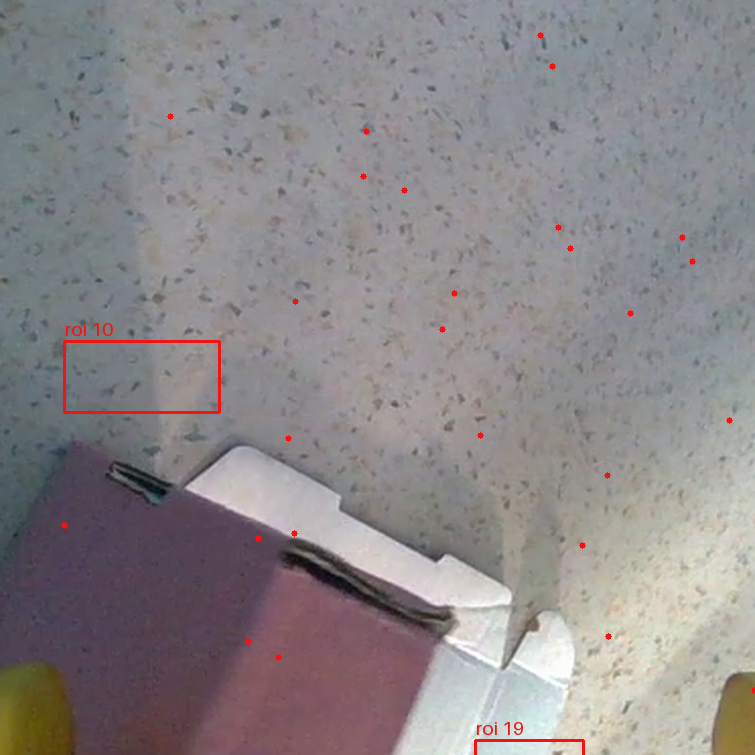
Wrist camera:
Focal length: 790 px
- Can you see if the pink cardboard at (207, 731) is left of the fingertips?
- yes
